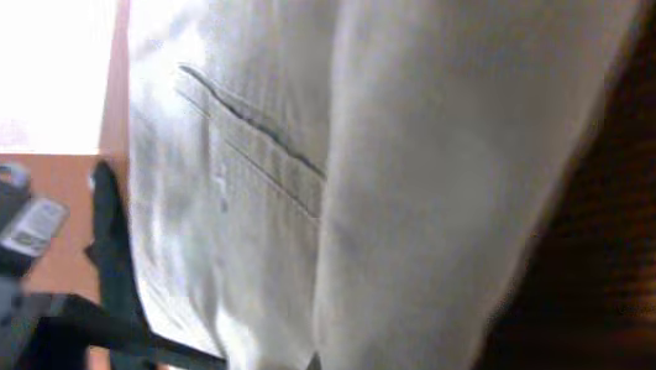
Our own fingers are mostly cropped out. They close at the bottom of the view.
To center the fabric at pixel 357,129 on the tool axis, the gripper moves 0.1 cm to the left and 5.0 cm up.
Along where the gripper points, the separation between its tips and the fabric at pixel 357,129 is 2.8 cm.
